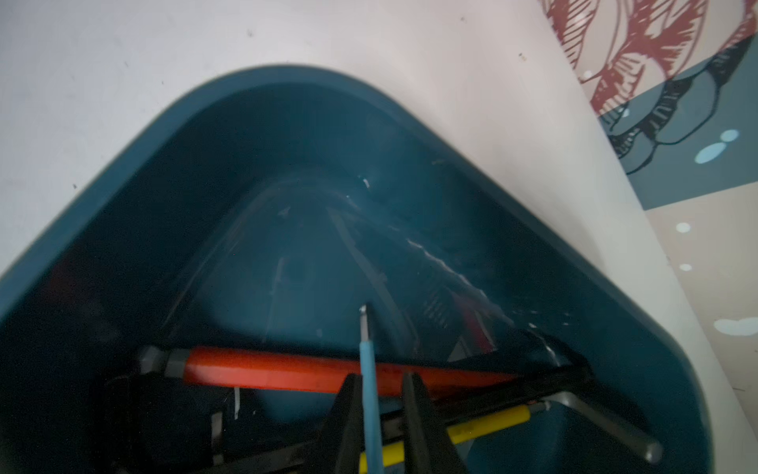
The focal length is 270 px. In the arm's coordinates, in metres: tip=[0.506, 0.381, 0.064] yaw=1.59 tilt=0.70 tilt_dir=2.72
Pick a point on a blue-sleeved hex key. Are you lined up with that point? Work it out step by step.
Blue-sleeved hex key: pixel (368, 365)
Going straight down, the gripper lands at: (377, 382)
Gap right in the image ≈ -0.001 m
Gap up in the image ≈ 0.003 m
Image right, in the arm's axes = (cos(yaw), sin(yaw)) = (cos(1.59), sin(1.59)) = (-0.019, 1.000)
Image up, in the arm's axes = (-sin(yaw), cos(yaw)) = (-1.000, -0.019)
Move = gap right * image right + gap up * image up = -0.001 * (-0.019, 1.000) + 0.003 * (-1.000, -0.019) = (-0.003, -0.001) m
Target = tip + move = (0.506, 0.381) + (-0.003, -0.001) = (0.503, 0.380) m
Length of the move = sqrt((-0.003)^2 + (-0.001)^2) = 0.003 m
Lined up (within 0.02 m)? 0.003 < 0.02, so yes
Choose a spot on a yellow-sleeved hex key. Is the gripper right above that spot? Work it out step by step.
Yellow-sleeved hex key: pixel (484, 422)
Going straight down, the gripper lands at: (377, 382)
Gap right in the image ≈ 0.064 m
Gap up in the image ≈ -0.031 m
Image right, in the arm's axes = (cos(yaw), sin(yaw)) = (cos(1.59), sin(1.59)) = (-0.019, 1.000)
Image up, in the arm's axes = (-sin(yaw), cos(yaw)) = (-1.000, -0.019)
Move = gap right * image right + gap up * image up = 0.064 * (-0.019, 1.000) + (-0.031) * (-1.000, -0.019) = (0.030, 0.065) m
Target = tip + move = (0.506, 0.381) + (0.030, 0.065) = (0.536, 0.446) m
Length of the move = sqrt(0.030^2 + 0.065^2) = 0.072 m
Lined up (within 0.02 m)? 0.072 >= 0.02, so no
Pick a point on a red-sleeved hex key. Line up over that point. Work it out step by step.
Red-sleeved hex key: pixel (287, 368)
Going straight down, the gripper lands at: (377, 382)
Gap right in the image ≈ -0.032 m
Gap up in the image ≈ -0.001 m
Image right, in the arm's axes = (cos(yaw), sin(yaw)) = (cos(1.59), sin(1.59)) = (-0.019, 1.000)
Image up, in the arm's axes = (-sin(yaw), cos(yaw)) = (-1.000, -0.019)
Move = gap right * image right + gap up * image up = -0.032 * (-0.019, 1.000) + (-0.001) * (-1.000, -0.019) = (0.002, -0.032) m
Target = tip + move = (0.506, 0.381) + (0.002, -0.032) = (0.508, 0.349) m
Length of the move = sqrt(0.002^2 + (-0.032)^2) = 0.032 m
Lined up before moving (within 0.02 m)? 0.032 >= 0.02, so no
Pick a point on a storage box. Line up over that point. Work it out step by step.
Storage box: pixel (287, 76)
Going straight down, the gripper lands at: (377, 382)
Gap right in the image ≈ -0.037 m
Gap up in the image ≈ 0.089 m
Image right, in the arm's axes = (cos(yaw), sin(yaw)) = (cos(1.59), sin(1.59)) = (-0.019, 1.000)
Image up, in the arm's axes = (-sin(yaw), cos(yaw)) = (-1.000, -0.019)
Move = gap right * image right + gap up * image up = -0.037 * (-0.019, 1.000) + 0.089 * (-1.000, -0.019) = (-0.088, -0.039) m
Target = tip + move = (0.506, 0.381) + (-0.088, -0.039) = (0.418, 0.342) m
Length of the move = sqrt((-0.088)^2 + (-0.039)^2) = 0.096 m
Lined up before moving (within 0.02 m)? 0.096 >= 0.02, so no
